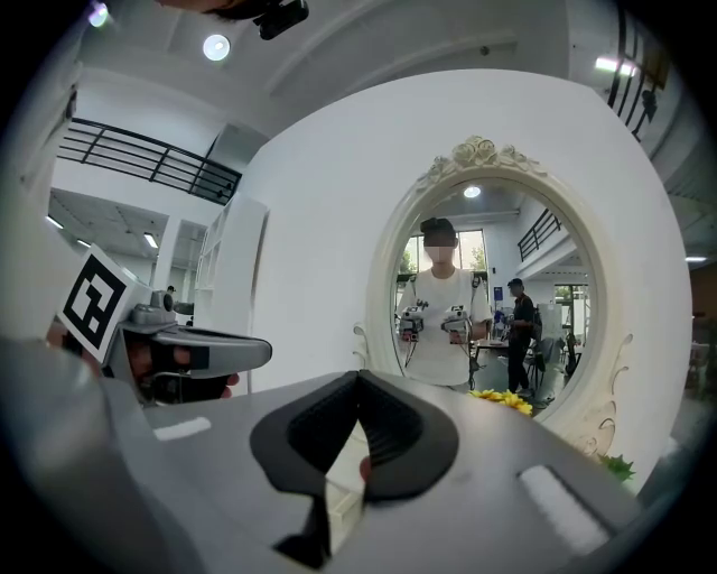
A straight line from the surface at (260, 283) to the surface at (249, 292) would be 0.116 m long.
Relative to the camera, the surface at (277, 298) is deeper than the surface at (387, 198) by 0.370 m.
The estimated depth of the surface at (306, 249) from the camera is 0.677 m.
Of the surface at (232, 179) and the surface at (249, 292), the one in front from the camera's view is the surface at (249, 292).
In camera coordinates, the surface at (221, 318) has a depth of 0.839 m.
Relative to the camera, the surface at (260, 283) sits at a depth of 0.983 m.
